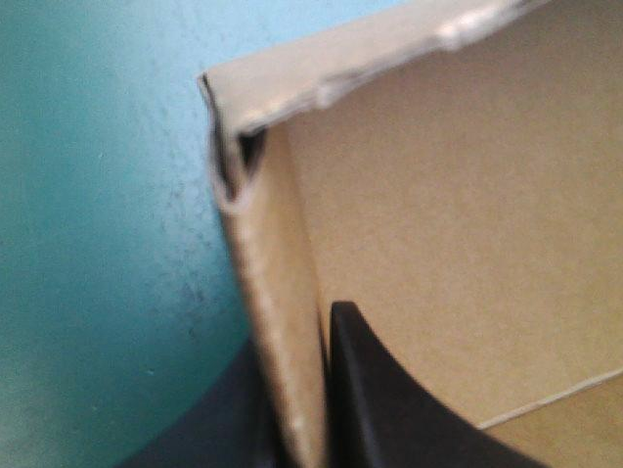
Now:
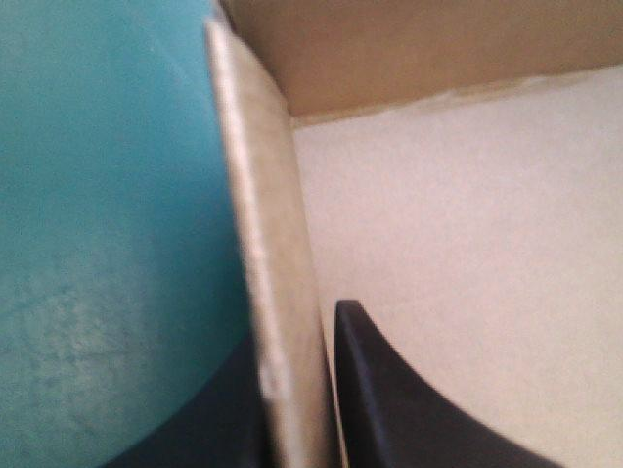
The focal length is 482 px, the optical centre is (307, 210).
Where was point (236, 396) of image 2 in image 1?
on the gripper
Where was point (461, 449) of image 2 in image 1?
on the gripper
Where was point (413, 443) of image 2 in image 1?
on the gripper
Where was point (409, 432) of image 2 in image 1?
on the gripper
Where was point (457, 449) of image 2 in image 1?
on the gripper
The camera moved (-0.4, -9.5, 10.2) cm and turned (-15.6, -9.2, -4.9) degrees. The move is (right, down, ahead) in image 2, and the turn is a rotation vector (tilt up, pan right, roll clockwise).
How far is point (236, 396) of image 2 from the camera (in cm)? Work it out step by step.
In image 1: it moves with the camera, so can't triangulate
Depth ≈ 7.7 cm
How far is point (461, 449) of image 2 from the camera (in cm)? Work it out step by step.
In image 1: it moves with the camera, so can't triangulate
Depth ≈ 6.0 cm
